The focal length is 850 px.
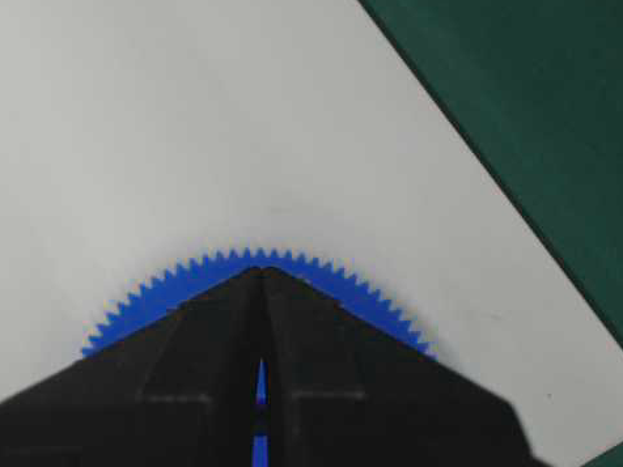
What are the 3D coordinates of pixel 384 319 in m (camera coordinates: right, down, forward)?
(0.024, 0.029, 0.284)

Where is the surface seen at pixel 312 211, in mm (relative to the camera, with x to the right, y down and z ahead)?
(0, -8, 318)

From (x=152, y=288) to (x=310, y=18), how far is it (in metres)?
0.138

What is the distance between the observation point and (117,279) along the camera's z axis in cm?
30.9

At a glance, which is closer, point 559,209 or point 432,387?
point 432,387

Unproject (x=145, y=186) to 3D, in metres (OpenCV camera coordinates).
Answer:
(-0.064, -0.018, 0.327)

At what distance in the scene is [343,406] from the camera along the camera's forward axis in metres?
0.083

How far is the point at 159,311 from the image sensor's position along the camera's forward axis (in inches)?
11.30

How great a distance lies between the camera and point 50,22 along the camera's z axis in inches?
14.46

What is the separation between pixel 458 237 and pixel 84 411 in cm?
24.2

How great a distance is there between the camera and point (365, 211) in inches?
12.46

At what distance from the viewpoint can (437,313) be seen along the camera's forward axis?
297mm

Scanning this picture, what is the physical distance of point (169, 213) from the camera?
0.321 m

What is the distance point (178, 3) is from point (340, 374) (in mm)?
305

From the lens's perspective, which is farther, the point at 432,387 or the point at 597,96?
the point at 597,96

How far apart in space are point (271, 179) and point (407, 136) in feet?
0.180

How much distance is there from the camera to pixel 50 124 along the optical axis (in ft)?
1.123

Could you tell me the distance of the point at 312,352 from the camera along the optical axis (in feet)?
0.324

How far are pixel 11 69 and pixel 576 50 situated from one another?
23.3cm

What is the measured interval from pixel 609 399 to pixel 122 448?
0.781 ft
